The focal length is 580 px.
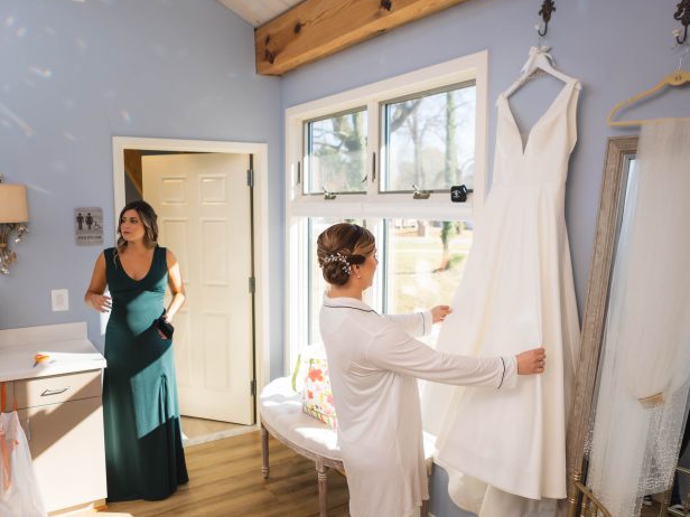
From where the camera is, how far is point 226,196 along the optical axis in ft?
12.8

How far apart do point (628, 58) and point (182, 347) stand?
3394 millimetres

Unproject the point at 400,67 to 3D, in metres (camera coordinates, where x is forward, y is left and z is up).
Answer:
(2.80, -0.27, 0.92)

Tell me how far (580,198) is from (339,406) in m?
1.11

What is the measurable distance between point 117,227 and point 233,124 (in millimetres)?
963

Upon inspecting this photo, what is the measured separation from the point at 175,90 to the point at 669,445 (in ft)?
10.2

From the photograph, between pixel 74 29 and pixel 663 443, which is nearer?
pixel 663 443

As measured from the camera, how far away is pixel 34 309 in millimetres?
3203

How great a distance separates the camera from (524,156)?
207cm

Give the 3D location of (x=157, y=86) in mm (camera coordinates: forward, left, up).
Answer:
(3451, 1106, 1014)

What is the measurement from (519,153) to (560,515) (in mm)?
1291

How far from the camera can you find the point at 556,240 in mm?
1974

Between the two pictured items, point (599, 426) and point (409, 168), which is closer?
point (599, 426)

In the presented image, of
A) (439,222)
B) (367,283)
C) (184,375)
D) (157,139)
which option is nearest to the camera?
(367,283)

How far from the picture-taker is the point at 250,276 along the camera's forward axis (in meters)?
3.96

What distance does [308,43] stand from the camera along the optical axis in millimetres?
3179

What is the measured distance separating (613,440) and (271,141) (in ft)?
9.22

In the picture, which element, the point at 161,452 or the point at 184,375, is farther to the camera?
the point at 184,375

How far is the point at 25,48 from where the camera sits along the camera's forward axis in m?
3.09

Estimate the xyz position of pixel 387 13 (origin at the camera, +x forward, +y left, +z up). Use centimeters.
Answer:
(258, -19, 109)

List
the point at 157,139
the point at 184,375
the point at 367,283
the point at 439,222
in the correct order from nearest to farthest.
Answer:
the point at 367,283 → the point at 439,222 → the point at 157,139 → the point at 184,375

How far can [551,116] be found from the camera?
199 centimetres

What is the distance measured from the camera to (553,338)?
1950 mm
